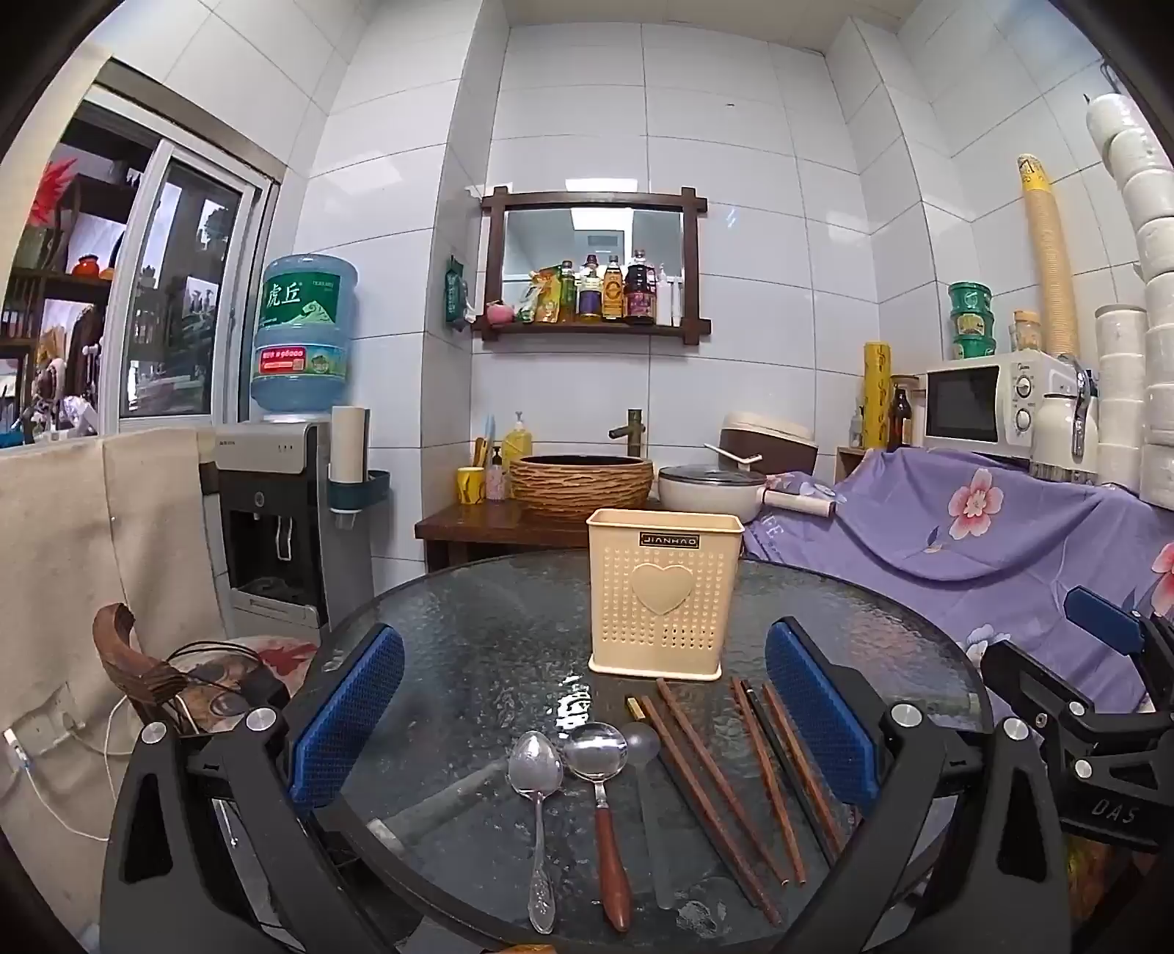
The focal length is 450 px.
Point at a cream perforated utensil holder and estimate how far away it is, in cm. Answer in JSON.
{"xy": [662, 571], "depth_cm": 39.6}
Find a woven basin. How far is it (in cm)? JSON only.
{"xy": [560, 485], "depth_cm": 105.4}
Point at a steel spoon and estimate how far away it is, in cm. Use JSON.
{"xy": [536, 766], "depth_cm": 26.2}
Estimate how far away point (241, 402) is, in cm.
94.2
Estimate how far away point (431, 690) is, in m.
0.375
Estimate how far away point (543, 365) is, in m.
1.434
